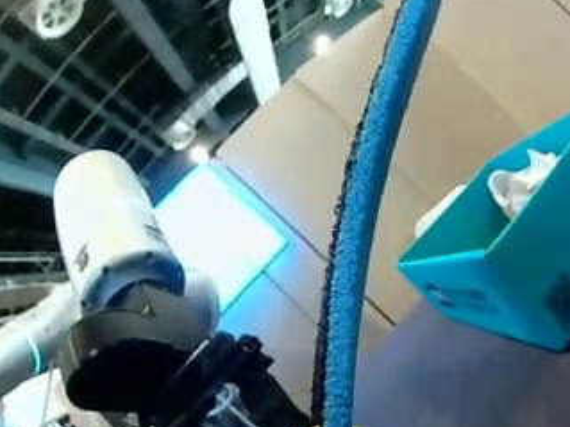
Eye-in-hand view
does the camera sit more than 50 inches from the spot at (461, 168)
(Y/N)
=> Y
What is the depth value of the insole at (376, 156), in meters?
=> 0.073 meters
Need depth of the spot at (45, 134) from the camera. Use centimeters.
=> 413.4 centimeters
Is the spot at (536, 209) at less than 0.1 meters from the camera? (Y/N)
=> N
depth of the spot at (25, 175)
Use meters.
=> 3.977 meters
